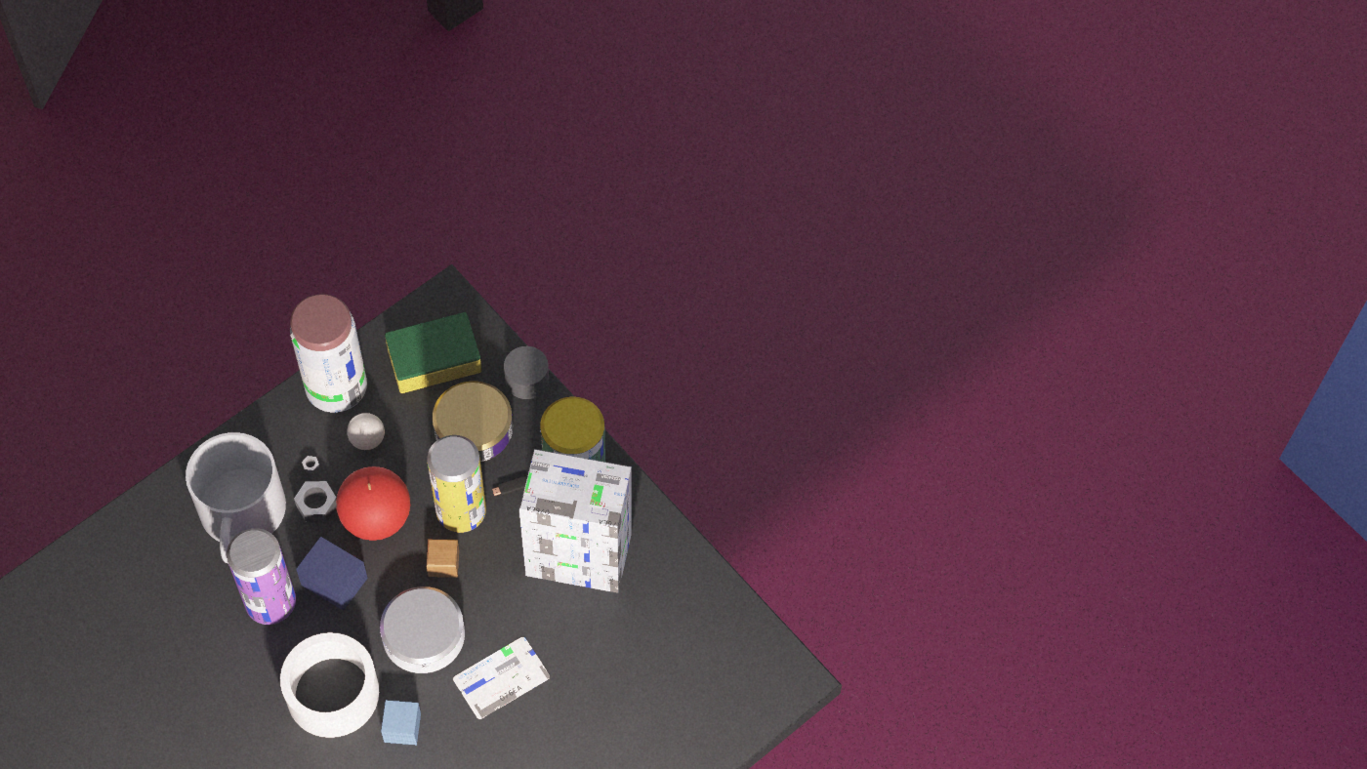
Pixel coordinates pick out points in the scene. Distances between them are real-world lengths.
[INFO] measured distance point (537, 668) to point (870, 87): 1.67 m
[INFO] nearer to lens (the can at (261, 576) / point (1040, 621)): the can at (261, 576)
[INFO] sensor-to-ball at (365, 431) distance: 2.53 m
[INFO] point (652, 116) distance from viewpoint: 3.83 m
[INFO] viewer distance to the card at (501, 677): 2.45 m
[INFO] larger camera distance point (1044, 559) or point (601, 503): point (1044, 559)
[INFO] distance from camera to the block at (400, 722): 2.39 m
